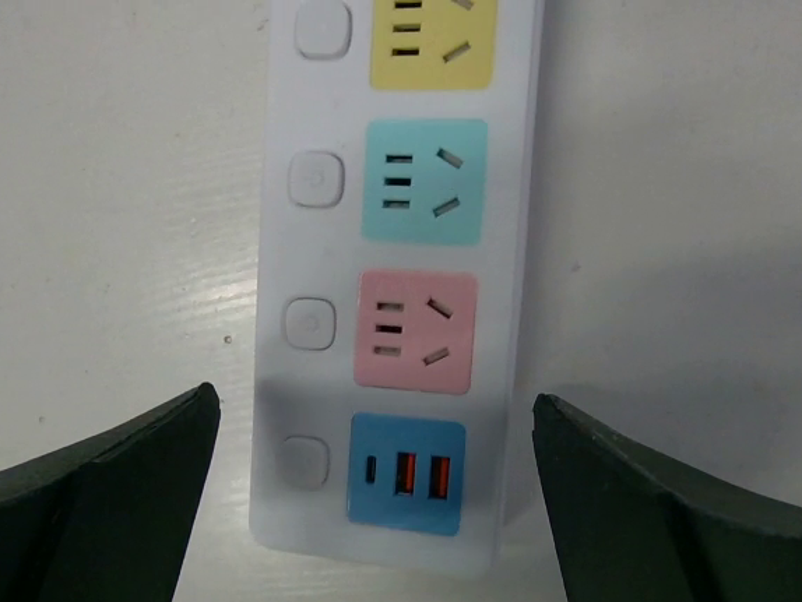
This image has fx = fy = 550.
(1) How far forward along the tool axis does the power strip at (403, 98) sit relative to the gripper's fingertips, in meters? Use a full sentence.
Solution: Looking down the gripper's axis, the fingertips are behind the power strip at (403, 98) by 0.064 m.
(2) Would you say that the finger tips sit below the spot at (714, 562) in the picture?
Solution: No.
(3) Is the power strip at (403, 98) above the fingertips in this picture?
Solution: Yes.
